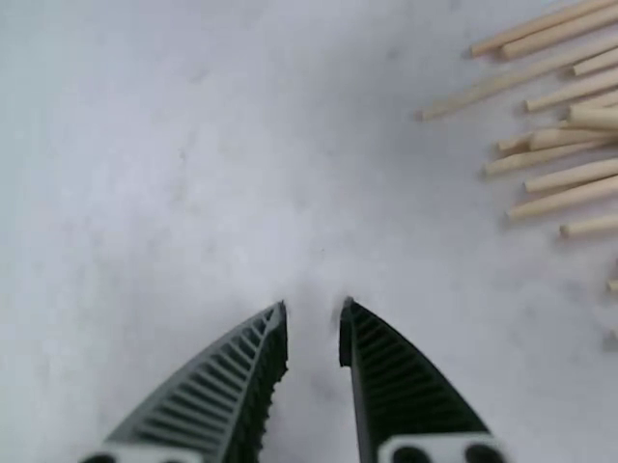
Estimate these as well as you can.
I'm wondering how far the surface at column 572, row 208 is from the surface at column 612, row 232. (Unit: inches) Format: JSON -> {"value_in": 0.6}
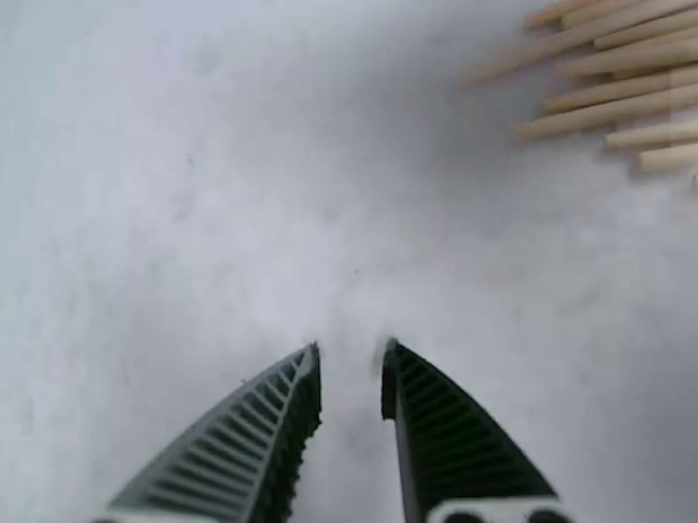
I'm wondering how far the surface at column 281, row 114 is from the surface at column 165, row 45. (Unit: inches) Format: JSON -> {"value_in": 2.7}
